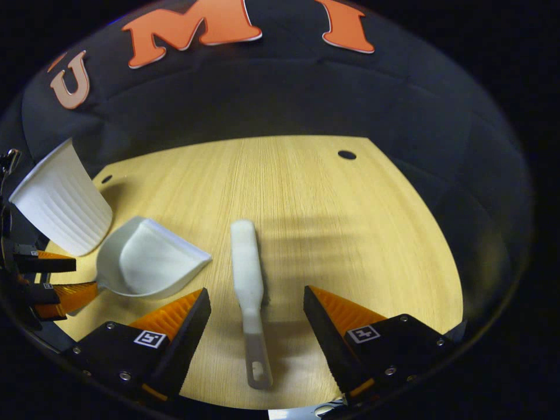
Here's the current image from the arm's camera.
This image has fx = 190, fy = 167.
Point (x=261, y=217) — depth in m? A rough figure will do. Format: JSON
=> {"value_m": 0.27}
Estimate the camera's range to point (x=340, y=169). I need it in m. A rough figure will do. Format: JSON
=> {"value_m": 0.36}
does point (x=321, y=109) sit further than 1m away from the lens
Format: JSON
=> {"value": false}
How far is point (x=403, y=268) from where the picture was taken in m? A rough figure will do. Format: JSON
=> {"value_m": 0.23}
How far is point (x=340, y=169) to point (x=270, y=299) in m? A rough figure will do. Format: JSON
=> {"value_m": 0.30}
